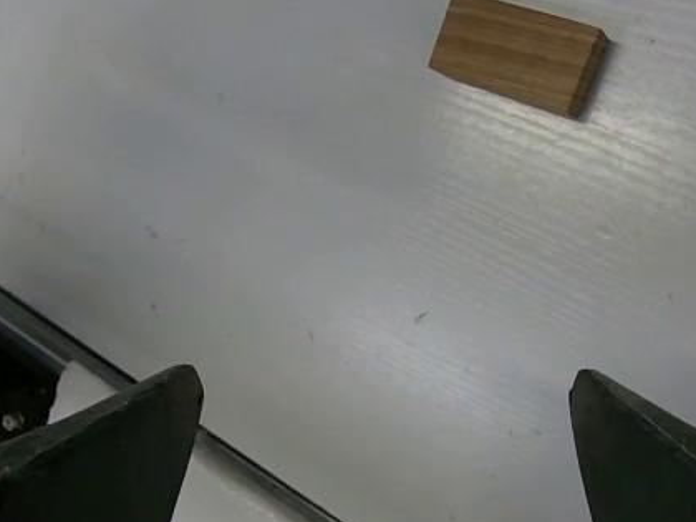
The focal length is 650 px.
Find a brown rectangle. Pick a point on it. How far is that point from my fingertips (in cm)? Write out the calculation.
Where the fingertips would meet: at (381, 383), depth ≈ 14.9 cm
Brown rectangle: at (534, 57), depth ≈ 23.3 cm
Ahead = object depth − fingertip depth = 23.3 − 14.9 = 8.4 cm
Right of the fingertips ≈ 5.1 cm
Down from the fingertips ≈ -10.6 cm
Distance = √(ahead² + right² + down²) = √(8.4² + 5.1² + (-10.6)²) = 14.5 cm
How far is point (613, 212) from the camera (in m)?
0.238
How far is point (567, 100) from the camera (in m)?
0.229
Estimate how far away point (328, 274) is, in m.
0.298
